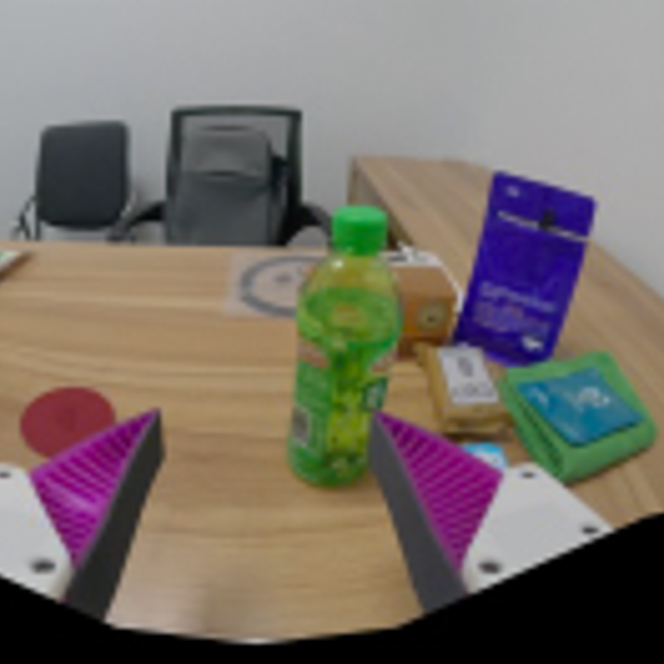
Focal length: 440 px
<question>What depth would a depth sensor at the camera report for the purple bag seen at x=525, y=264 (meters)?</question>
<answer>Roughly 0.420 m from the viewpoint.</answer>
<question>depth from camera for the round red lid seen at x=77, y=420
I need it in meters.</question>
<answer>Roughly 0.330 m.</answer>
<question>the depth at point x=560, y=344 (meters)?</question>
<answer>0.498 m from the camera.</answer>
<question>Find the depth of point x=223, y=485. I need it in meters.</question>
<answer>Depth: 0.310 m.</answer>
